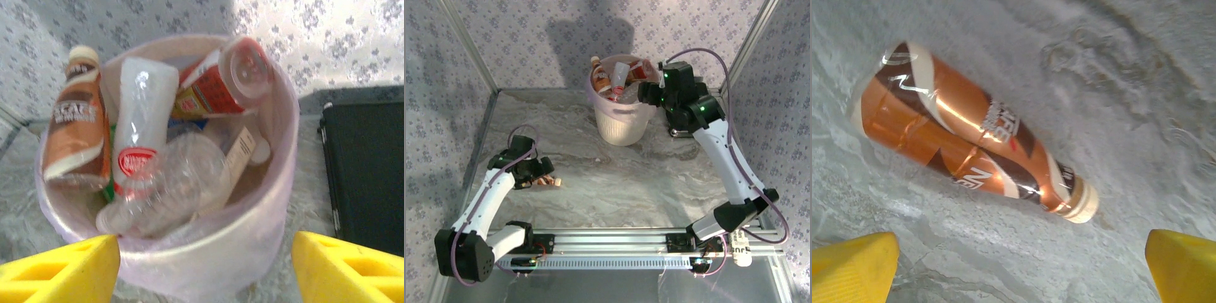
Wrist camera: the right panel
[request] In the real world, how long is the copper bottle @ (970, 142)?
[reply] 6.3 inches
[request] Find the distance between the worktop @ (1127, 76) and the copper bottle @ (970, 142).
[reply] 5.8 inches
[request] How far does the camera sit from the worktop @ (1127, 76)?
[reply] 7.9 inches
[request] Can the hand, opened 1.3 inches, get around the copper bottle @ (970, 142)?
[reply] No
[request] What's the depth of the copper bottle @ (970, 142) in this frame?
[reply] 5.1 inches
